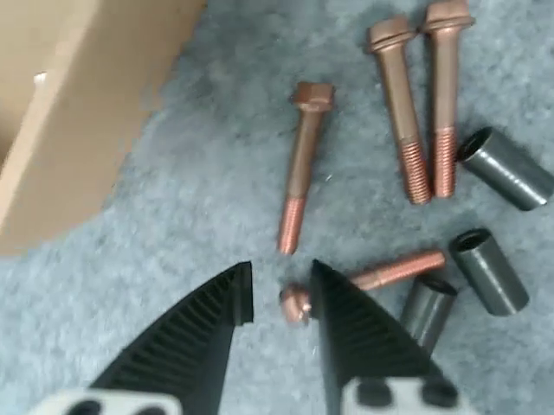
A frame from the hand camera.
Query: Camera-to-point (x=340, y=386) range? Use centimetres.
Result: about 7.7 centimeters
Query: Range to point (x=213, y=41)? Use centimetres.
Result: about 16.8 centimeters
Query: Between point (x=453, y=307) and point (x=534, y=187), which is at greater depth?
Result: point (x=453, y=307)
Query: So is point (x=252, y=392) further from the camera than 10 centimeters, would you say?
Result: yes
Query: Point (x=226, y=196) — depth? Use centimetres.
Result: about 18.2 centimeters
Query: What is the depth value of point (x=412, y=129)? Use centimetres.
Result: about 15.6 centimeters
